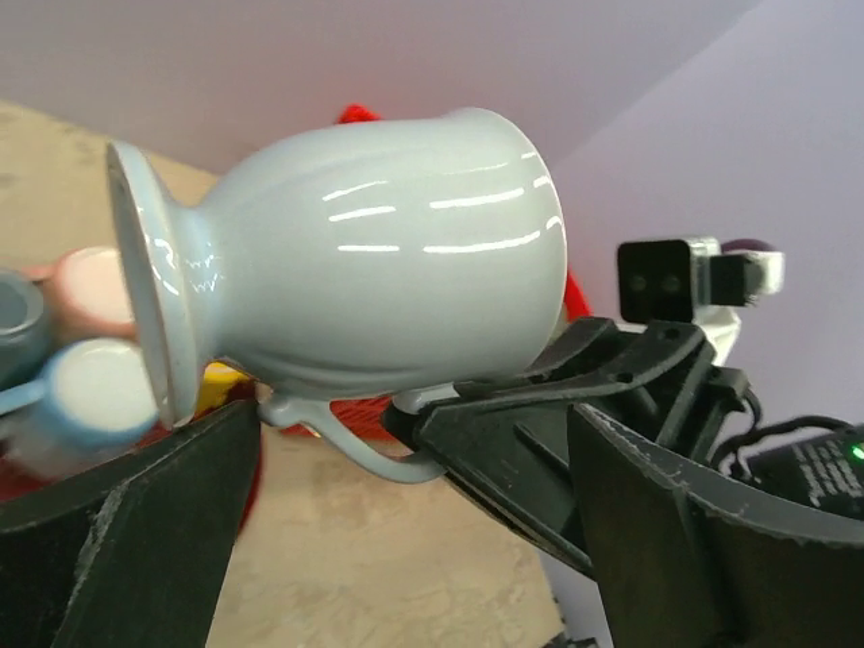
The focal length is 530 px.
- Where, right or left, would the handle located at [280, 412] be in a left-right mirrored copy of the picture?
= right
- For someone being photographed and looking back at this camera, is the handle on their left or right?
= right
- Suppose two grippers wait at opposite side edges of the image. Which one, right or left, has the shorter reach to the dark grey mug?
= left
